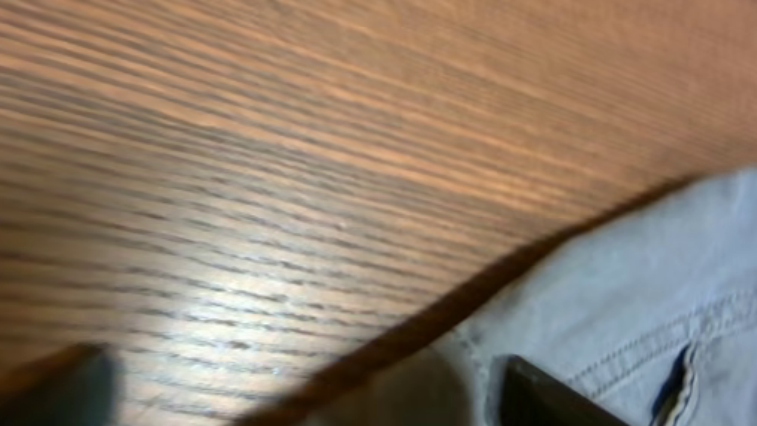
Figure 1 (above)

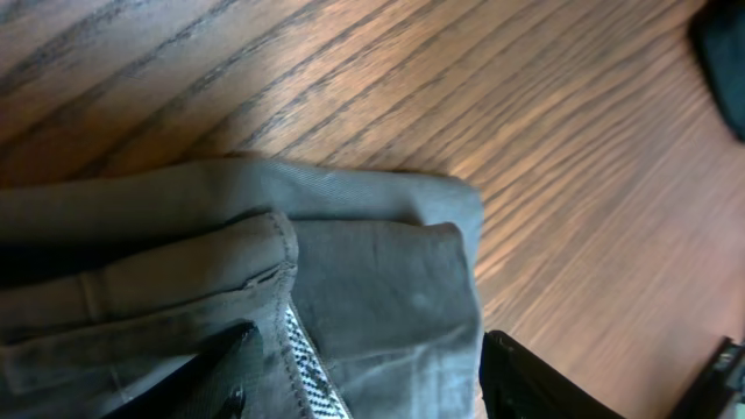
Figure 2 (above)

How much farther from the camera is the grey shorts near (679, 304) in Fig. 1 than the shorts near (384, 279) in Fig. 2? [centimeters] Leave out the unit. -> 5.0
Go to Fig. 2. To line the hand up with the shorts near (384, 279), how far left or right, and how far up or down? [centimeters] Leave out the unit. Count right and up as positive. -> 0.4, 0.2
